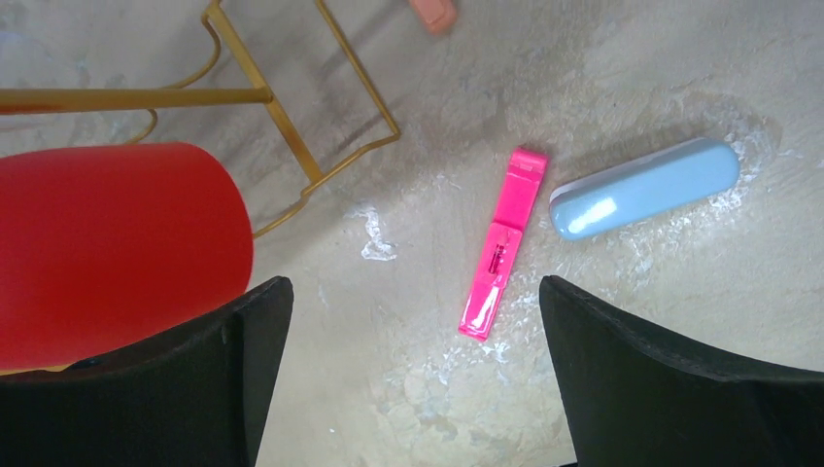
1. More than 4 centimetres wide: is that true of the pink strip seen at x=528, y=162?
no
2. Where along the depth axis is the pink strip seen at x=528, y=162, counting from the camera? A rough figure will do. Reply in plain English.
The pink strip seen at x=528, y=162 has a depth from the camera of 29 centimetres.
